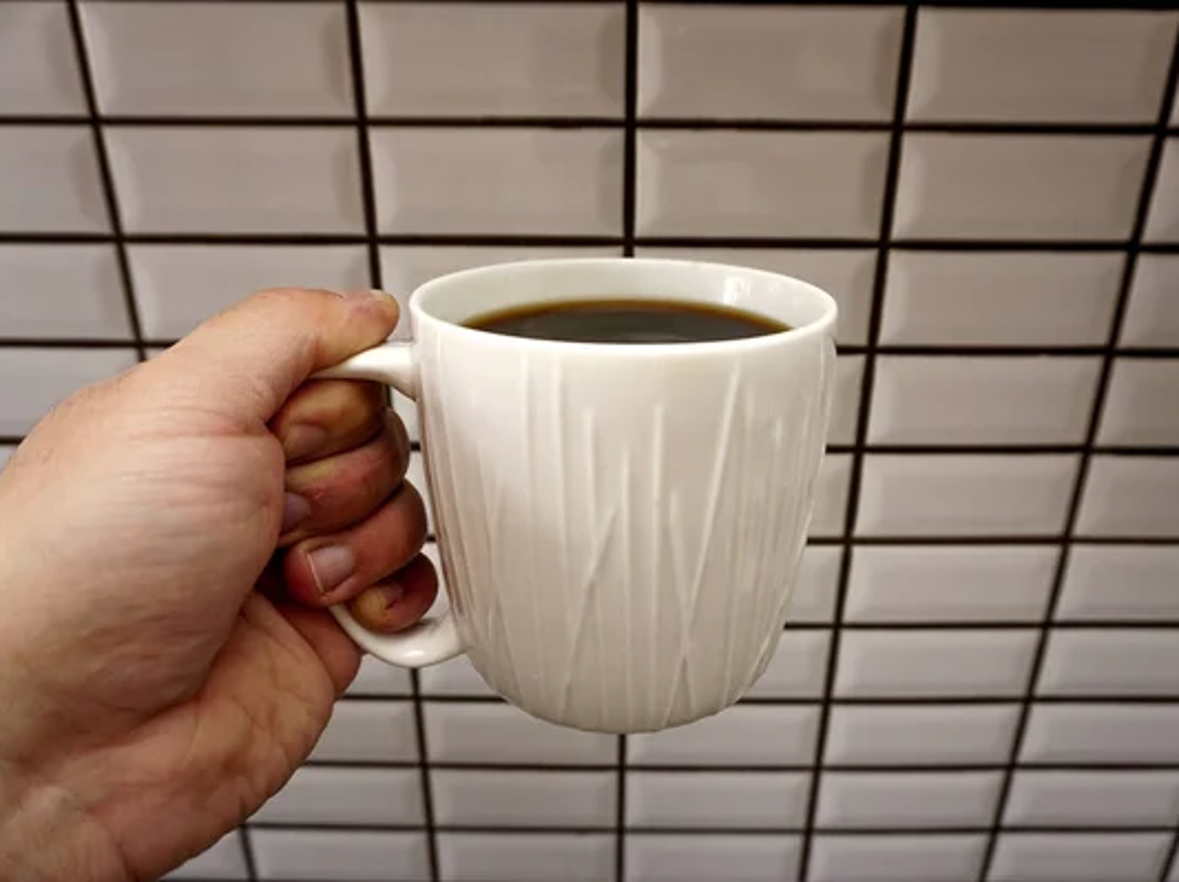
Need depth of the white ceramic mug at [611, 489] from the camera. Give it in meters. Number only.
0.204
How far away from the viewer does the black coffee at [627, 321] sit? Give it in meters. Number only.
0.251
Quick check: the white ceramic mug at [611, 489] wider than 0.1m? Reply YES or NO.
NO.
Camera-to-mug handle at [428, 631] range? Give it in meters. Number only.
0.260
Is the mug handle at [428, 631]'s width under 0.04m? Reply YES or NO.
YES.
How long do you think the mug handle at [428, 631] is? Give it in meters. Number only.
0.071
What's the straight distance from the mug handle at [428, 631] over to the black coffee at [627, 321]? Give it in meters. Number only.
0.082
